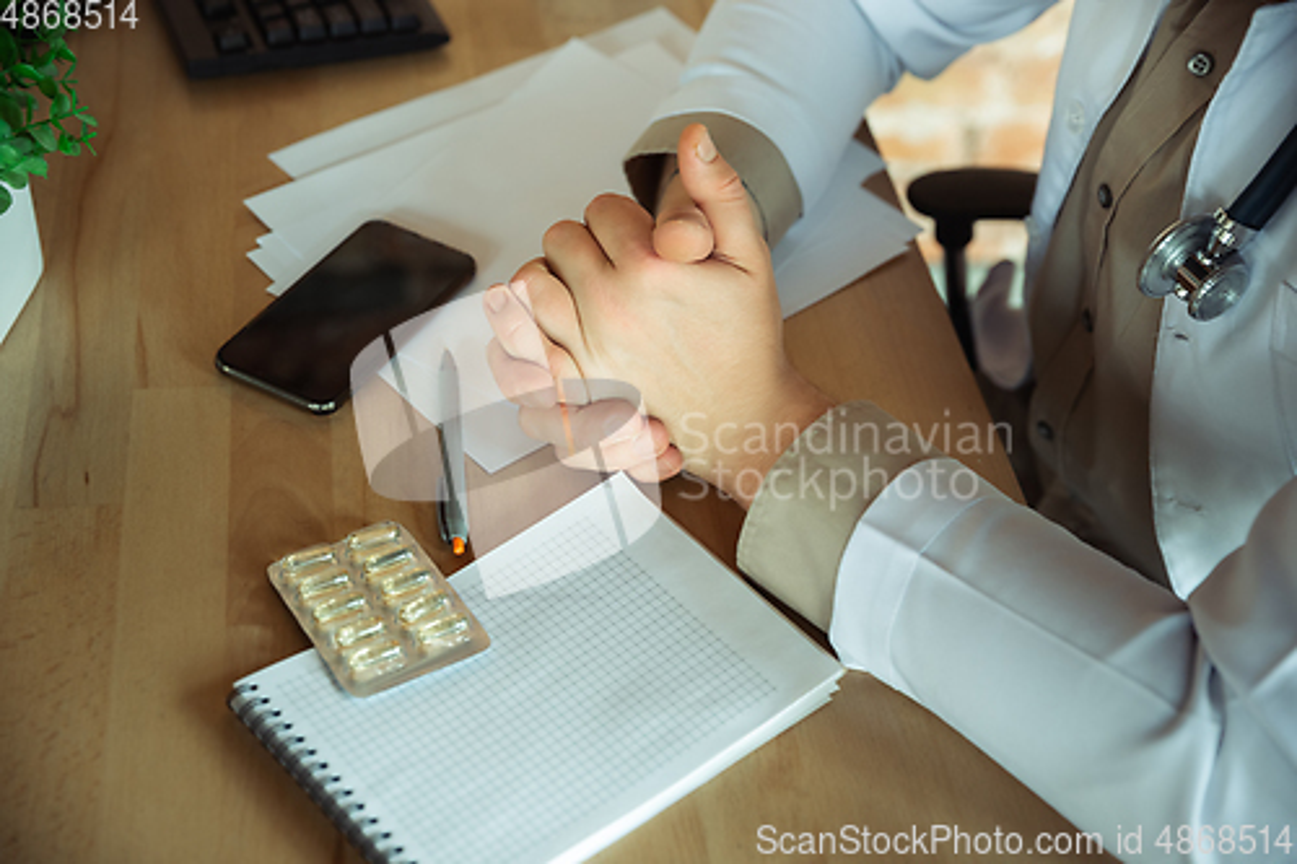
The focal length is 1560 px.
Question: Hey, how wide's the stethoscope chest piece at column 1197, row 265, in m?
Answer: 0.044m

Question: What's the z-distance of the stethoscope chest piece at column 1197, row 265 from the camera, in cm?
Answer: 66.0cm

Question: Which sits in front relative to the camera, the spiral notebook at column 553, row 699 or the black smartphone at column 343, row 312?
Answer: the spiral notebook

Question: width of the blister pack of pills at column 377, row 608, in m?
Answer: 0.063m

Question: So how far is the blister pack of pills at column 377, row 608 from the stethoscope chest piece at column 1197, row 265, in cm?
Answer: 36.8cm

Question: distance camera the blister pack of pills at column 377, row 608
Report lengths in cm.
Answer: 59.9cm

